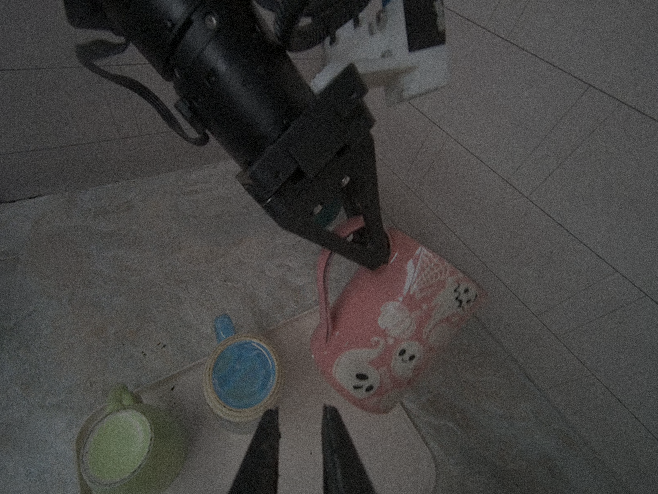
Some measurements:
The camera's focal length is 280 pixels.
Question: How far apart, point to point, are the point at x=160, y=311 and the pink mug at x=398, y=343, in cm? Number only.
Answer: 36.9

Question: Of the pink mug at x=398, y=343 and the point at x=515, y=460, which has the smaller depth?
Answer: pink mug at x=398, y=343

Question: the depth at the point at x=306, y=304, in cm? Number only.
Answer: 46.9

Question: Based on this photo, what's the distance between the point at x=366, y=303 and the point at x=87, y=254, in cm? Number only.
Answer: 47.7

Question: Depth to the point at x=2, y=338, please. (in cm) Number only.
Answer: 31.5

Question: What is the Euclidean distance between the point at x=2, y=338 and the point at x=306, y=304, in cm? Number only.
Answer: 42.5

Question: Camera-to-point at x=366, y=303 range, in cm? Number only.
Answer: 20.1

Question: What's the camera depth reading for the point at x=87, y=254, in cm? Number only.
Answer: 41.5

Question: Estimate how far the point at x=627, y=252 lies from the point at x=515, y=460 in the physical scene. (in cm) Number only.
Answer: 29.7

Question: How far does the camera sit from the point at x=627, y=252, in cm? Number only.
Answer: 39.0

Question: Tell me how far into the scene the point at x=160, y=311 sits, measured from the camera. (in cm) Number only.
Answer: 39.4

